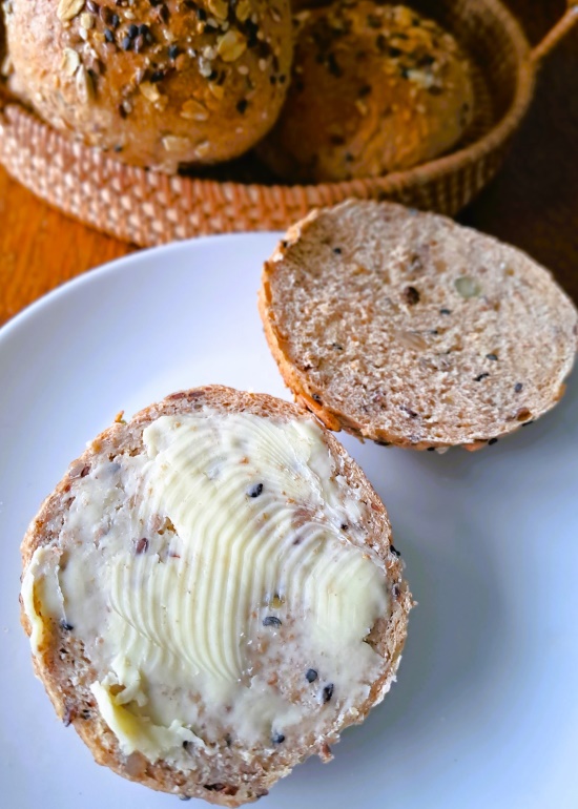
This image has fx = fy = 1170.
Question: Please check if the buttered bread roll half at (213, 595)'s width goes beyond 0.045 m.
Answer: yes

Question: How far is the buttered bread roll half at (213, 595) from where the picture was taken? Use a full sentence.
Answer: Relative to the camera, the buttered bread roll half at (213, 595) sits at a depth of 0.243 m.

